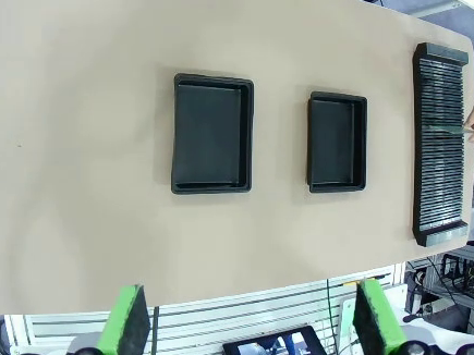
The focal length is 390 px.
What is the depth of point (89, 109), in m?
0.57
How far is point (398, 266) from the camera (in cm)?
107.3
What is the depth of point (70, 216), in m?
0.57
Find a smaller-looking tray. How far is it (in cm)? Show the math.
Location: (336, 164)
Edge pixels: (336, 191), (338, 94)
Span in pixels = √((338 − 336)² + (191 − 94)²) = 97 px
Physical span ≈ 18.8 cm
Distance = focal length × physical span / span in pixels = 390 × 18.8 / 97 = 75.6 cm
